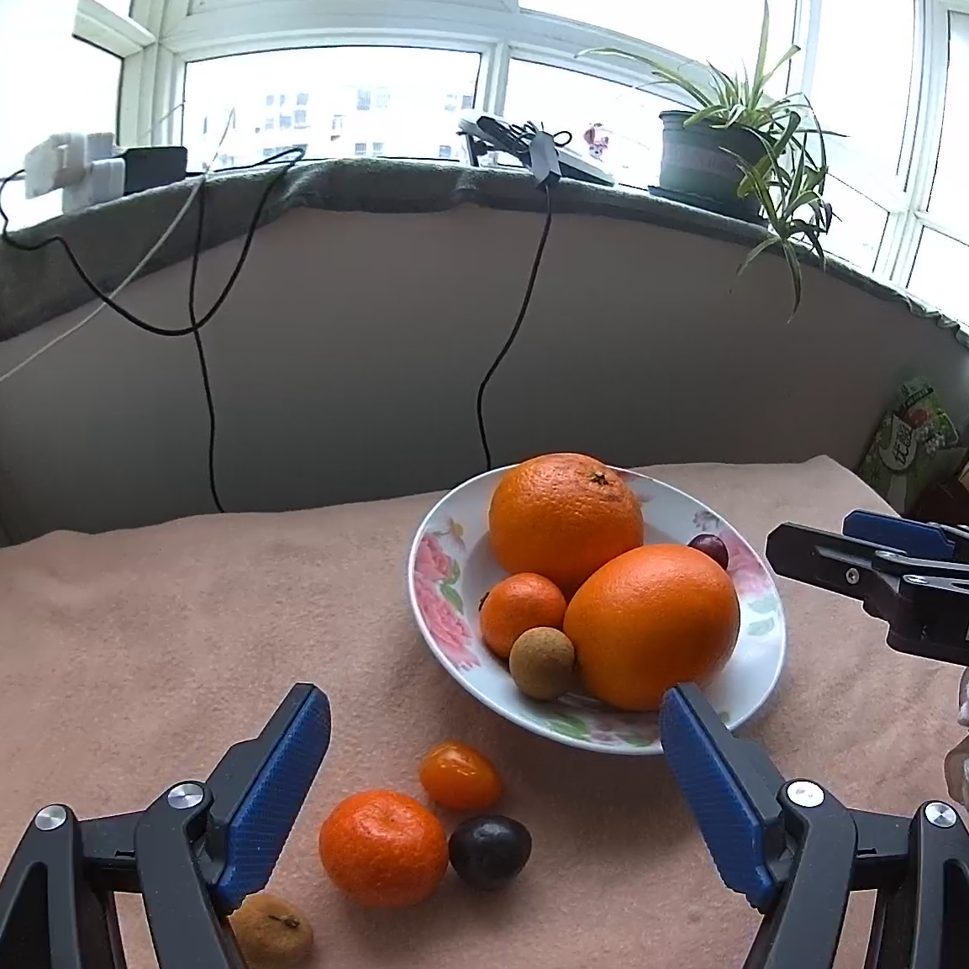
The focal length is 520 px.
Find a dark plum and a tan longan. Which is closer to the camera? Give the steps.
Dark plum: at (491, 849), depth ≈ 14.2 cm
Tan longan: at (544, 662), depth ≈ 17.7 cm
Compare the depths: 14.2 < 17.7
Closer to the camera: dark plum
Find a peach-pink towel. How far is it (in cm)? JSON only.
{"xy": [86, 650], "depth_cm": 19.0}
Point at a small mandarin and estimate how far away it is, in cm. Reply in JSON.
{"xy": [523, 612], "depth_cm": 19.9}
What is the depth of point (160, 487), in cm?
37.5
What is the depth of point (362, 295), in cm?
33.8
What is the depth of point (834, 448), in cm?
65.4
